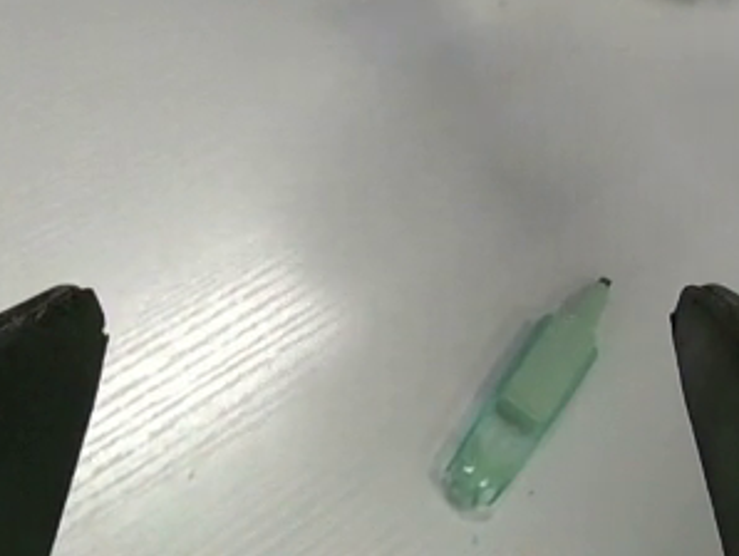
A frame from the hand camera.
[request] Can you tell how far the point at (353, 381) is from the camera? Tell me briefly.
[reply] Approximately 35.6 cm.
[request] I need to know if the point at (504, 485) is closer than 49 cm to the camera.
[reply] yes
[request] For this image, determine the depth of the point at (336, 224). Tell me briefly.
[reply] The camera is 38.8 cm from the point at (336, 224).
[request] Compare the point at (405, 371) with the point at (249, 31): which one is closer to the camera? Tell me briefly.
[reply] The point at (405, 371) sits closer.
